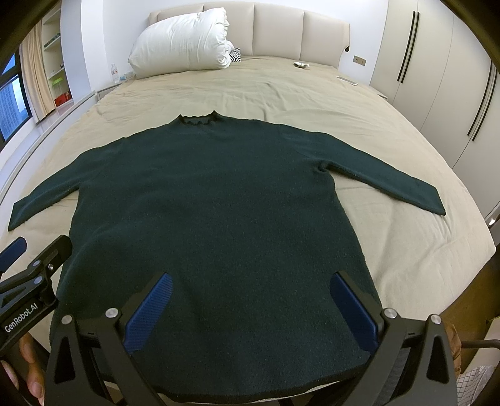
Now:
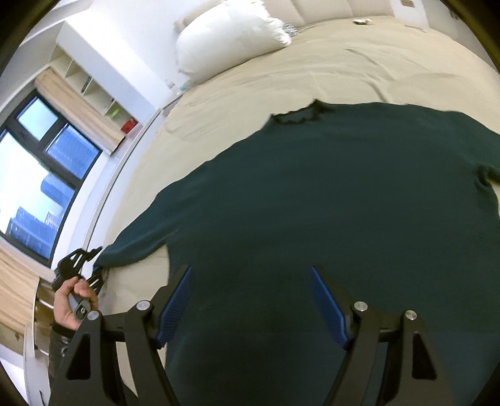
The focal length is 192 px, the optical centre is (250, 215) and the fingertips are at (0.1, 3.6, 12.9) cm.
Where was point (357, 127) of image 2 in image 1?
[233, 132]
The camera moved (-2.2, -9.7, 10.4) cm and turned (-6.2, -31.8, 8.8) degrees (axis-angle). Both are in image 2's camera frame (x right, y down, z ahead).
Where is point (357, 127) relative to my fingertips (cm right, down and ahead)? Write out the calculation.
Match in image 1: (233, 132)
Lens distortion: too large to triangulate
Depth ≈ 23.3 cm
Right of the camera ≈ 15.9 cm
Down from the camera ≈ -13.1 cm
Offset = (right, down, depth) − fingertips = (15.9, -13.1, 23.3) − (0.1, 3.6, 12.9) = (15.8, -16.7, 10.4) cm
Between the fingers? no
